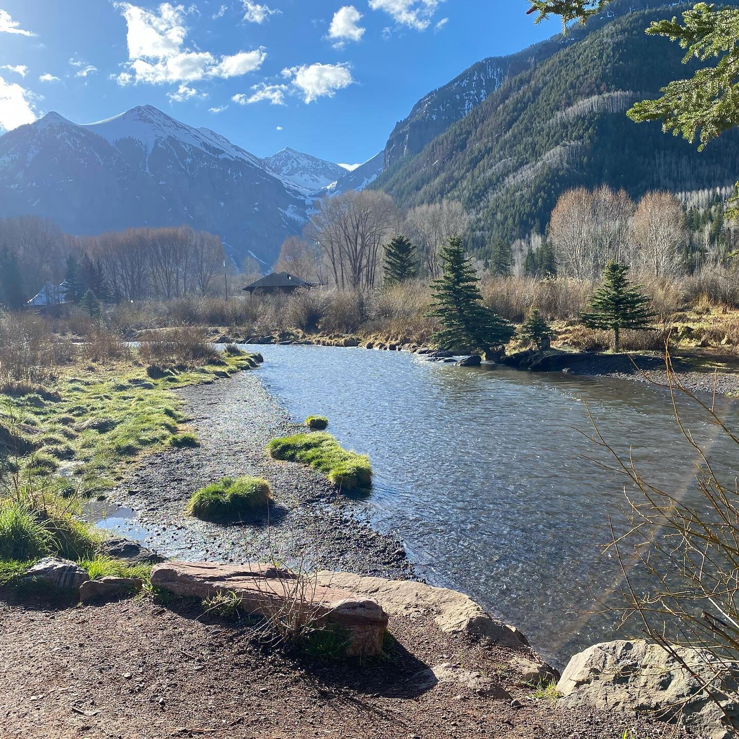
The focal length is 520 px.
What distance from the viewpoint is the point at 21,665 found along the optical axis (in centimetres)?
403

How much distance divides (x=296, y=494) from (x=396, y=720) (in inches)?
264

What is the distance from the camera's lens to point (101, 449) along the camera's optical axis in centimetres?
1267

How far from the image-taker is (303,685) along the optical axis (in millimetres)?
3846

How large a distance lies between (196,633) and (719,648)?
4.56m

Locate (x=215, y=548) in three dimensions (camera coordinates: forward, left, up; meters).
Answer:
(7.78, 2.33, -2.70)

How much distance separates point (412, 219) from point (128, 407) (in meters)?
63.5

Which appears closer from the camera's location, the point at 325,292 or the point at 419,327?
the point at 419,327

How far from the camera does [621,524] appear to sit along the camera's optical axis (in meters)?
8.44

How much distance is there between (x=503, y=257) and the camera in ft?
245

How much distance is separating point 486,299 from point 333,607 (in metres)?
36.2

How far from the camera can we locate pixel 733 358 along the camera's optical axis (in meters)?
23.0

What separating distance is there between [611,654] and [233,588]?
10.7 feet

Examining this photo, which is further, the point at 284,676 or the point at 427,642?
the point at 427,642

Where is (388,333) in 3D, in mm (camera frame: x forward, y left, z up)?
(42750, -1596, 2957)

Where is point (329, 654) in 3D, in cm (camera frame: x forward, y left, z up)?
(420, 33, -232)

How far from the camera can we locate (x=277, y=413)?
1733cm

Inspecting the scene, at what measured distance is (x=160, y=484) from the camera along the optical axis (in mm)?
10617

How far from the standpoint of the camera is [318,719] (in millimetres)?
3457

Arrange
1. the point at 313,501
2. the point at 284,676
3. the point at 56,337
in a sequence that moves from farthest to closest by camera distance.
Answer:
the point at 56,337, the point at 313,501, the point at 284,676

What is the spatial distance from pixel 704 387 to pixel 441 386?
10089mm

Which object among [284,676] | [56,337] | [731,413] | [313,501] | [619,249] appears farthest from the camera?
[619,249]

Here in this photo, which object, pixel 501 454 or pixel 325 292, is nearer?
pixel 501 454
